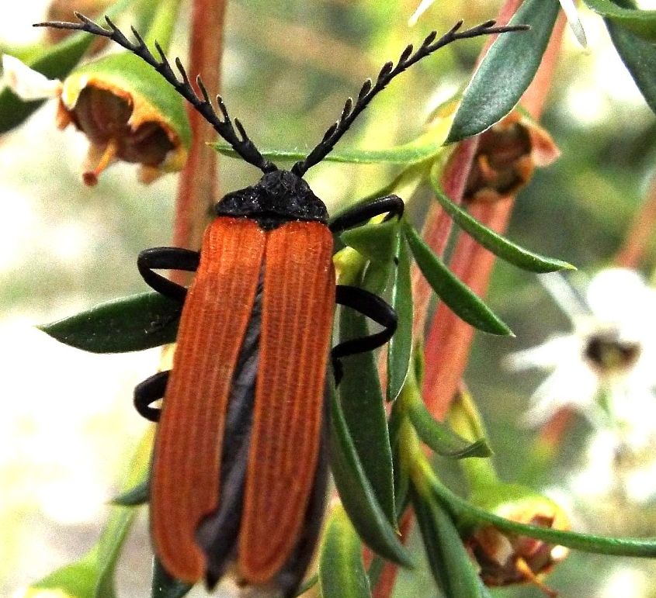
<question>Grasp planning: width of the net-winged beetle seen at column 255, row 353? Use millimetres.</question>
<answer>7</answer>
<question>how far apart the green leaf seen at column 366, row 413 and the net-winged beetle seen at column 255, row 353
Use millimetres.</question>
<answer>6</answer>
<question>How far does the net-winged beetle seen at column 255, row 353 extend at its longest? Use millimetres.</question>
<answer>19</answer>
